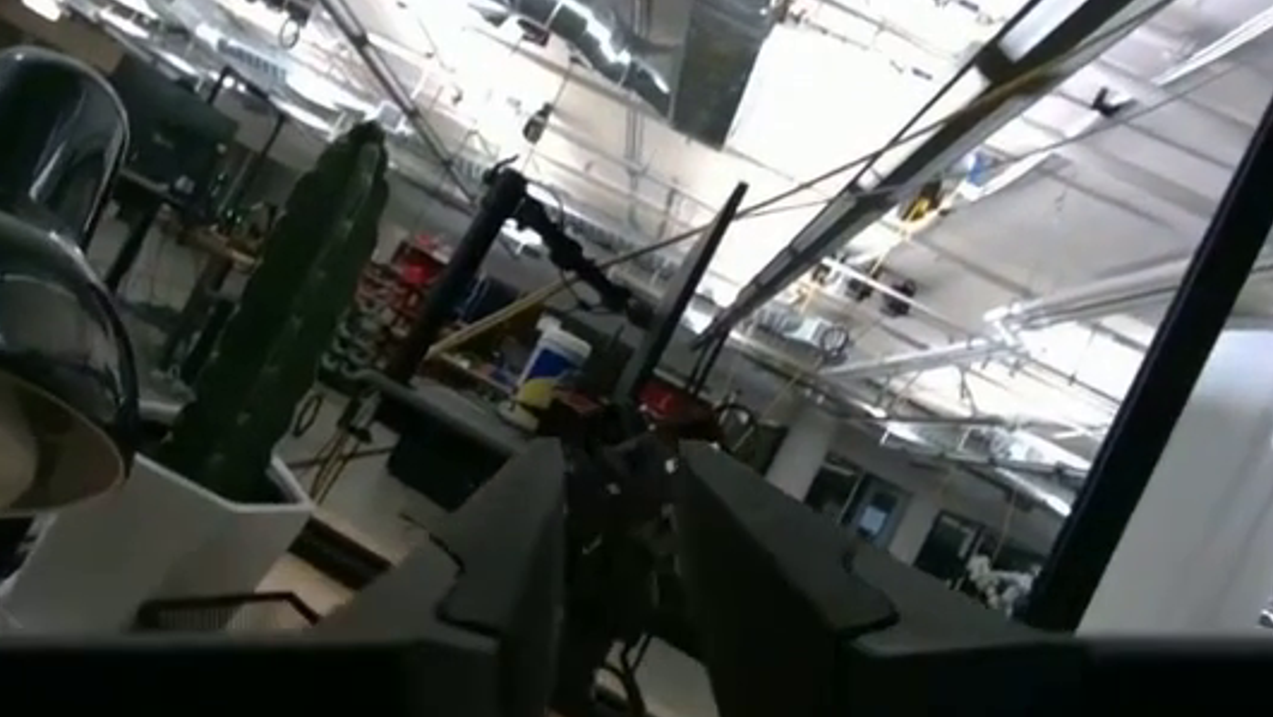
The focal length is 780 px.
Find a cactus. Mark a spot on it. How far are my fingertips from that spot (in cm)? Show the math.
Where the fingertips would meet: pixel (623, 474), depth ≈ 11.0 cm
Cactus: pixel (300, 286), depth ≈ 45.3 cm
Forward = object depth - fingertip depth = 45.3 - 11.0 = 34.3 cm
Right of the fingertips ≈ -15.6 cm
Down from the fingertips ≈ -4.9 cm
Total distance = √(forward² + right² + down²) = √(34.3² + (-15.6)² + (-4.9)²) = 38.0 cm
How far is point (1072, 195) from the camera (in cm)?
357.3
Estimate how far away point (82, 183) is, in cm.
26.3
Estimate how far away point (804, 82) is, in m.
3.64
